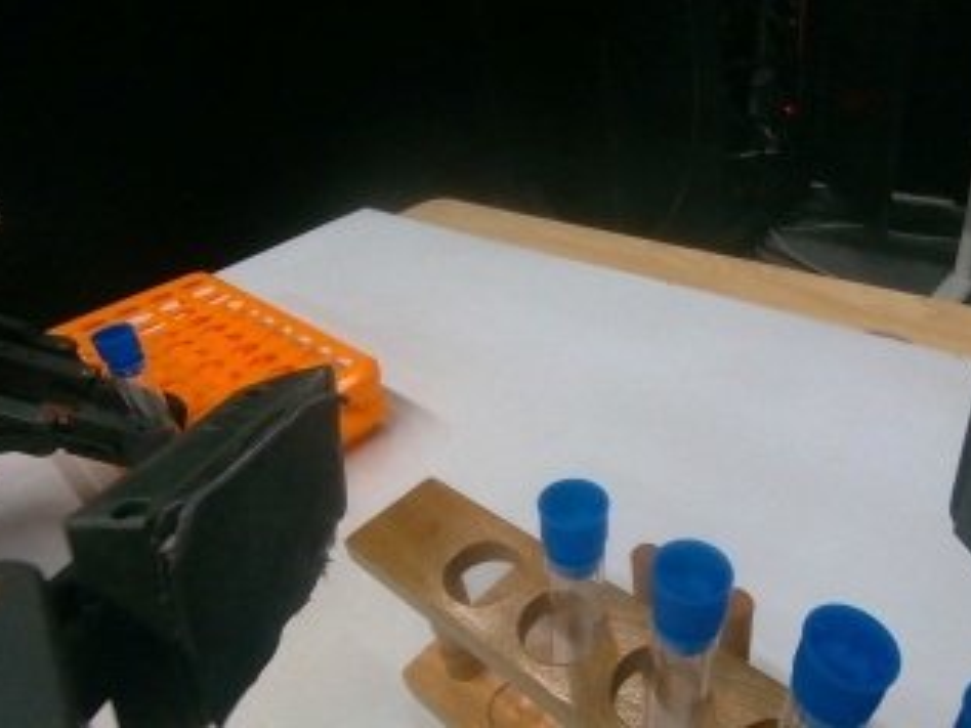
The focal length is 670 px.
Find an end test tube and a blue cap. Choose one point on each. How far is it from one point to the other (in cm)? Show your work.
End test tube: pixel (573, 499), depth ~ 15.4 cm
Blue cap: pixel (692, 572), depth ~ 13.6 cm
Offset in the image plane ~ 2.7 cm
Depth offset = 15.4 - 13.6 = 1.8 cm
Total distance = sqrt(offset in the image plane**2 + depth offset**2) = sqrt(2.7**2 + 1.8**2) = 3.2 cm
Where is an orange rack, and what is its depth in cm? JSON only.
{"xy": [225, 342], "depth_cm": 40.4}
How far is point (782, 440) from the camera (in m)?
0.343
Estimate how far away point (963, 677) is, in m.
0.231
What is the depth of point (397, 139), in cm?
150.7
